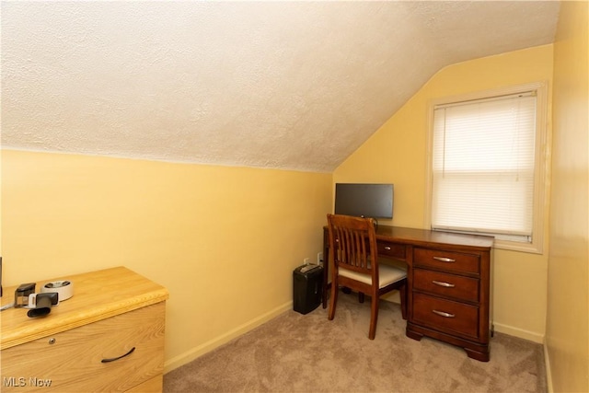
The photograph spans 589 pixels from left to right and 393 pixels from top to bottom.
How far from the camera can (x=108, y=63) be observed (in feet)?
3.56

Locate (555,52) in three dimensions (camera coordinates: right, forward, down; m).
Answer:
(1.85, 1.99, -1.02)

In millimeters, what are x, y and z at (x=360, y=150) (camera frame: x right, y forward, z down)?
(702, 3002, -491)

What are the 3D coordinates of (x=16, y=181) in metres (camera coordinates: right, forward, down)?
(-1.16, 1.18, -0.06)

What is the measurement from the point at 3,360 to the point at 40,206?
0.66 m

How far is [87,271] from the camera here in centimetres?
138

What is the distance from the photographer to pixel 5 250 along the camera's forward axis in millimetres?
1160

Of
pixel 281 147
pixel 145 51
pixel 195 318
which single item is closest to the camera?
pixel 145 51

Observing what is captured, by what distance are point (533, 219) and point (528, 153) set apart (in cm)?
51

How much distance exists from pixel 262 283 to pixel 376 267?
93 centimetres

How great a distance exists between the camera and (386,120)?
2.81 metres

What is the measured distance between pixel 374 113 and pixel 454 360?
2.00 meters

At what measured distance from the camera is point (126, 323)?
3.56ft

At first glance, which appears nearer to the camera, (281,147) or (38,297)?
(38,297)

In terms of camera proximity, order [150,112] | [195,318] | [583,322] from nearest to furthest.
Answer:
[583,322] < [150,112] < [195,318]

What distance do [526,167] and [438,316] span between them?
1336 millimetres

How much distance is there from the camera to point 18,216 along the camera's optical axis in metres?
1.19

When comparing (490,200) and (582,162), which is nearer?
(582,162)

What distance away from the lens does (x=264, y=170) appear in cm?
232

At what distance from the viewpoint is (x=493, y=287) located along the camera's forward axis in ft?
7.66

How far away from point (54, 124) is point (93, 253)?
0.63m

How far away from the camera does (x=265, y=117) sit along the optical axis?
1.83m

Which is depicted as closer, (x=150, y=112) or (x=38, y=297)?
(x=38, y=297)
